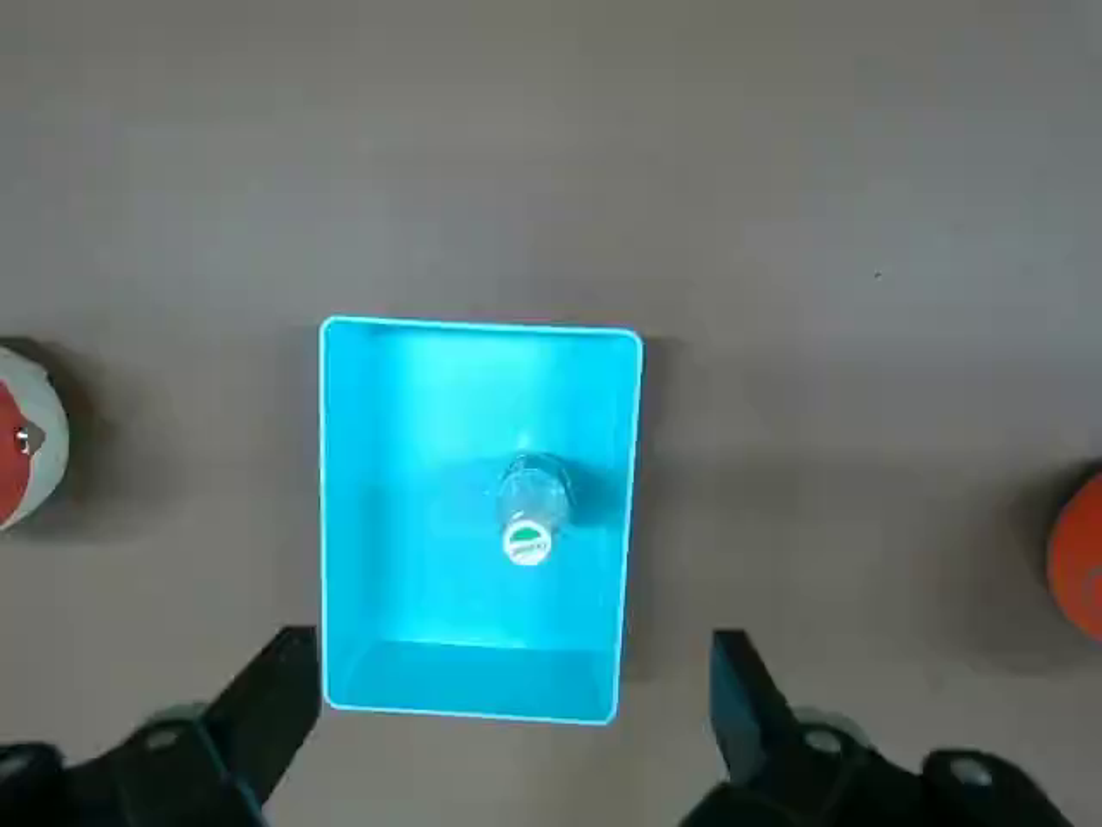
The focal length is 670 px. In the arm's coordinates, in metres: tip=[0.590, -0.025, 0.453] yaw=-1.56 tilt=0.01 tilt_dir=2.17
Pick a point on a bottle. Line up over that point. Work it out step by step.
Bottle: at (534, 495)
Spot straight below the gripper: (557, 413)
Offset right in the image ≈ -0.014 m
Offset up in the image ≈ -0.046 m
Image right, in the arm's axes = (cos(yaw), sin(yaw)) = (cos(-1.56), sin(-1.56)) = (0.011, -1.000)
Image up, in the arm's axes = (-sin(yaw), cos(yaw)) = (1.000, 0.011)
Move = offset right * image right + offset up * image up = -0.014 * (0.011, -1.000) + (-0.046) * (1.000, 0.011) = (-0.046, 0.013) m
Goal = tip + move = (0.590, -0.025) + (-0.046, 0.013) = (0.544, -0.012) m
Distance to move = sqrt((-0.046)^2 + 0.013^2) = 0.048 m
Already lined up (within 0.02 m)? 0.048 >= 0.02, so no
